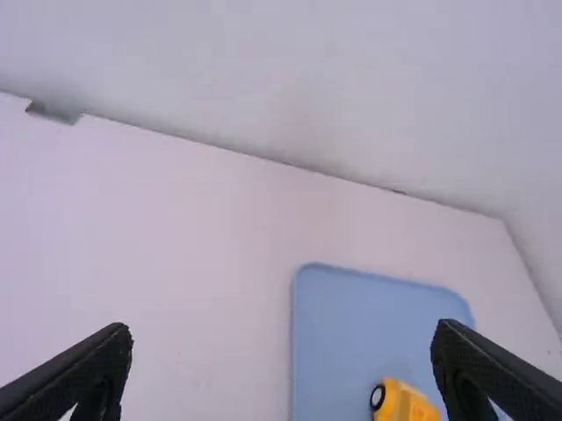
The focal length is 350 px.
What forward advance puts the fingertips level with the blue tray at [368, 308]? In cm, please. 28.9 cm
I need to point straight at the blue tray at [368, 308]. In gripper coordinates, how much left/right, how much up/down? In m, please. right 0.113 m; down 0.241 m
